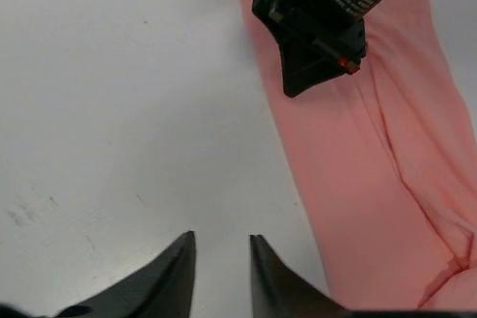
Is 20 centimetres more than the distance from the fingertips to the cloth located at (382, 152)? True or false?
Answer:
false
